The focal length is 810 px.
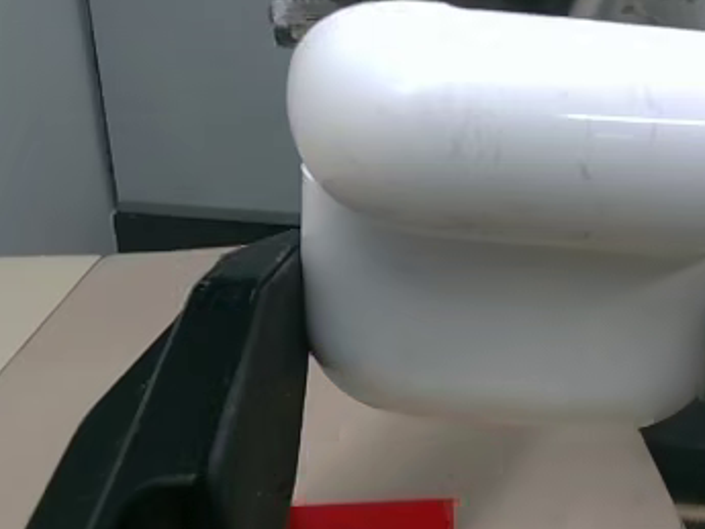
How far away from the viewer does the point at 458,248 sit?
8.3 centimetres

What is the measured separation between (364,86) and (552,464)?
36.1cm

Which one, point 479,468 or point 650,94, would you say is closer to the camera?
point 650,94

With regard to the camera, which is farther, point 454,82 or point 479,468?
point 479,468

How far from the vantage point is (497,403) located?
0.089m

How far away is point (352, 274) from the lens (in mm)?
88

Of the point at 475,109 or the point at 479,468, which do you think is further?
the point at 479,468

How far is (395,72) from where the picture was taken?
2.81 inches

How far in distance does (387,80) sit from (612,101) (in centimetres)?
2.0

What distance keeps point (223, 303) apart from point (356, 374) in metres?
0.020

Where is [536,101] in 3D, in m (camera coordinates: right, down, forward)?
(0.016, -0.014, 0.069)

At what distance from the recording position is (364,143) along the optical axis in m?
0.072

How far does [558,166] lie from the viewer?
2.74 inches

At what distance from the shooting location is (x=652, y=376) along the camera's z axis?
0.085m

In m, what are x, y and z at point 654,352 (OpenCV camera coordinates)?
(0.032, 0.009, 0.084)

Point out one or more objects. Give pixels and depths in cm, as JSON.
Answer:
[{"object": "case", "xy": [550, 215], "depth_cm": 7.2}]

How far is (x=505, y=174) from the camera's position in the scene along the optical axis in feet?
0.231

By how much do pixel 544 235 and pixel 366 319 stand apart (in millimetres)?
23
